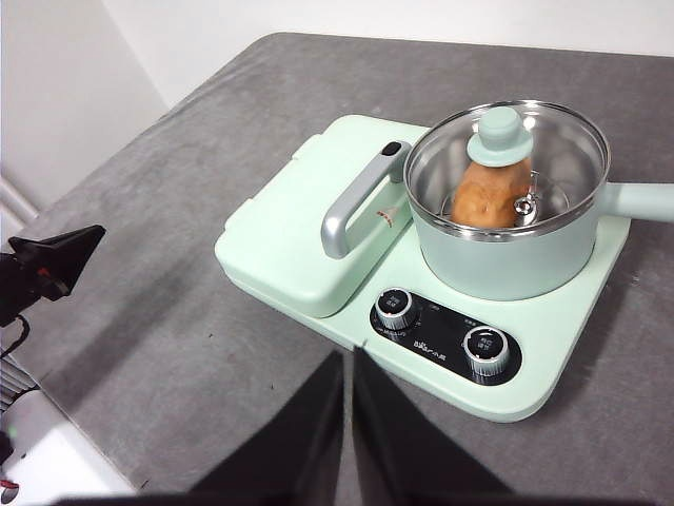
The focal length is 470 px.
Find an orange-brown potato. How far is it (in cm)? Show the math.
Location: (488, 192)
Edges: (456, 192), (527, 192)
Apparent span = 527 - 456 = 71 px
Actual span ≈ 5.5 cm
Depth = focal length · actual span / apparent span = 470 · 5.5 / 71 = 36.4 cm
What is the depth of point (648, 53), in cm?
64.7
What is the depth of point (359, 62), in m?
0.853
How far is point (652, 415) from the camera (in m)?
0.367
